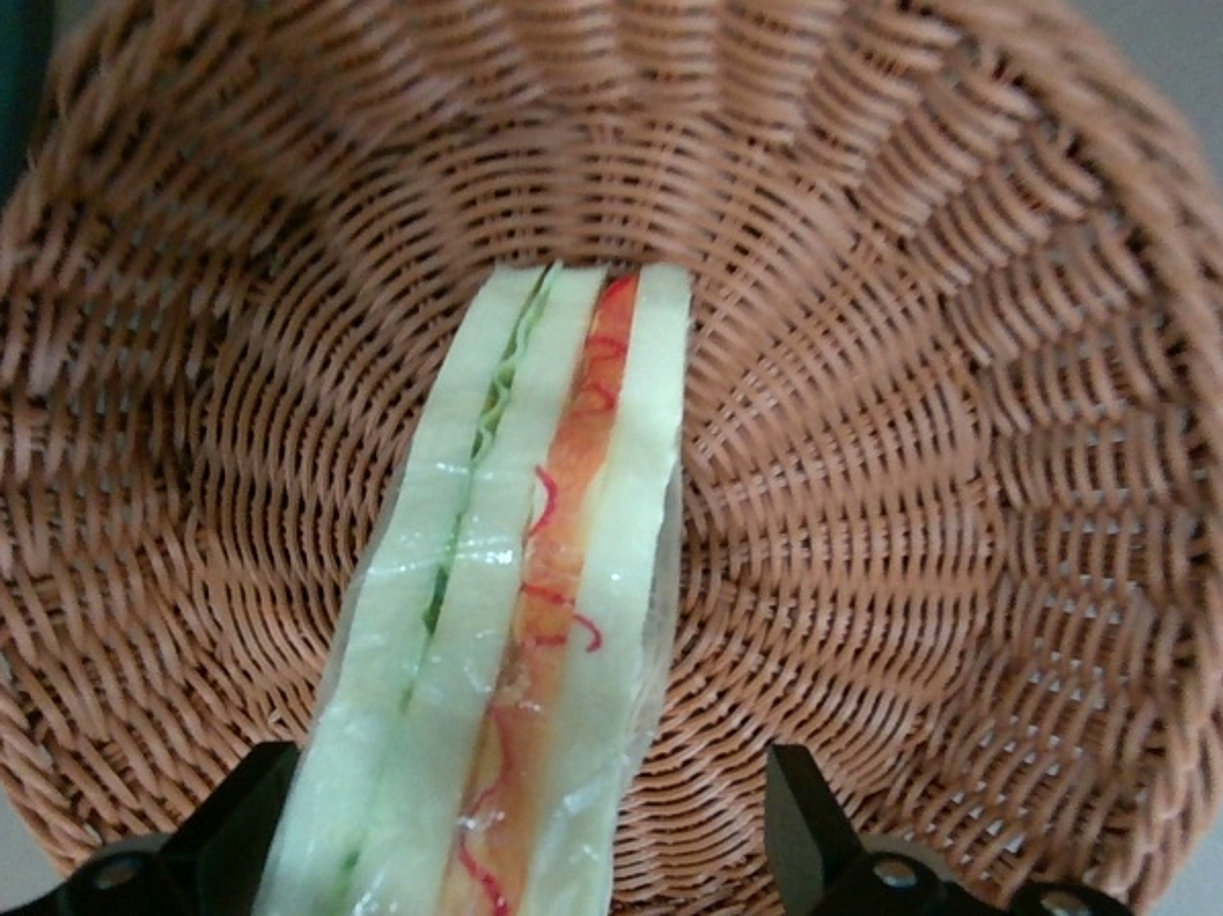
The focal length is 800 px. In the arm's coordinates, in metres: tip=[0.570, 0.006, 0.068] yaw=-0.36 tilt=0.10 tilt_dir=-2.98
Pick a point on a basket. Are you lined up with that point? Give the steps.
Basket: at (921, 407)
Spot straight below the gripper: (539, 755)
Offset right in the picture ~ 0.087 m
Offset up in the picture ~ 0.066 m
Picture right, in the arm's axes = (cos(yaw), sin(yaw)) = (cos(-0.36), sin(-0.36)) = (0.936, -0.352)
Picture up, in the arm's axes = (-sin(yaw), cos(yaw)) = (0.352, 0.936)
Move = offset right * picture right + offset up * picture up = 0.087 * (0.936, -0.352) + 0.066 * (0.352, 0.936) = (0.105, 0.031) m
New position = tip + move = (0.570, 0.006) + (0.105, 0.031) = (0.675, 0.037) m
Distance to move = sqrt(0.105**2 + 0.031**2) = 0.109 m
Lined up (within 0.02 m)? 0.109 >= 0.02, so no
